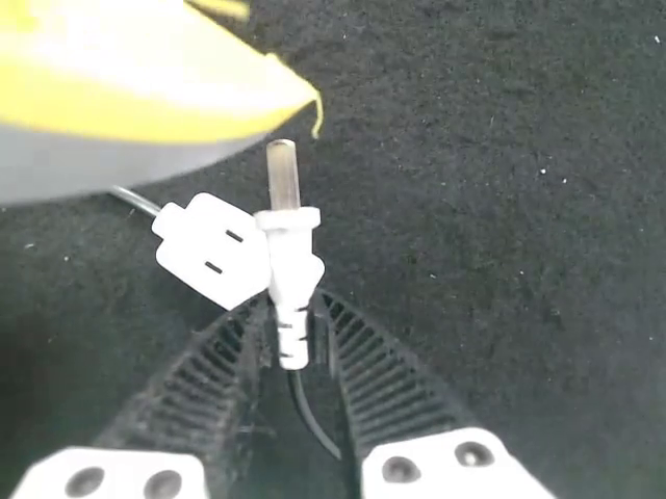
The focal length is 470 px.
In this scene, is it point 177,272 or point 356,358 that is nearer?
point 356,358

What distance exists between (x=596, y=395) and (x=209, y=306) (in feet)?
0.498

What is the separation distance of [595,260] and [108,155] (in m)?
0.189

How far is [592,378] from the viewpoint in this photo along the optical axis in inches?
7.29

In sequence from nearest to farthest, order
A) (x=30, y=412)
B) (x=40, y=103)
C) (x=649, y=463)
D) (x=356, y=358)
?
(x=40, y=103) → (x=356, y=358) → (x=30, y=412) → (x=649, y=463)

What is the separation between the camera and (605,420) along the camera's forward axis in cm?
18.4

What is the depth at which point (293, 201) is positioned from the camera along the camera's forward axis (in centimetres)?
11.7

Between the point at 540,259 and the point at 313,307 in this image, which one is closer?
the point at 313,307

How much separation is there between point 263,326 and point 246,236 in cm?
5.1

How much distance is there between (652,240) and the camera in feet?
0.647

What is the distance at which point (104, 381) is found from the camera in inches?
6.20

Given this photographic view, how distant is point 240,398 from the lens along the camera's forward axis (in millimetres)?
93

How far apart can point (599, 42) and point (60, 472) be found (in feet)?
0.788

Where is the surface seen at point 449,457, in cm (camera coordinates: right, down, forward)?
(1.9, 3.4, 7.5)

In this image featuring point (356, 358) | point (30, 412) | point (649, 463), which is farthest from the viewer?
point (649, 463)

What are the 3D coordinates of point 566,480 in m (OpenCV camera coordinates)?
(0.090, 0.090, 0.178)

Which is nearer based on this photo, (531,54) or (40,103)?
(40,103)

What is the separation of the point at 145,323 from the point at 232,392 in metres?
0.083

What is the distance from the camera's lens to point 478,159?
7.45 inches

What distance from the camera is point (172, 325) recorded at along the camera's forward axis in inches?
6.42

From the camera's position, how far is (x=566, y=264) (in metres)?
0.189

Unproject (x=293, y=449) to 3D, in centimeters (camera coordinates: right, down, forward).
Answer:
(-1.1, 7.2, 16.5)

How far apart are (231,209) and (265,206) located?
1.8 centimetres
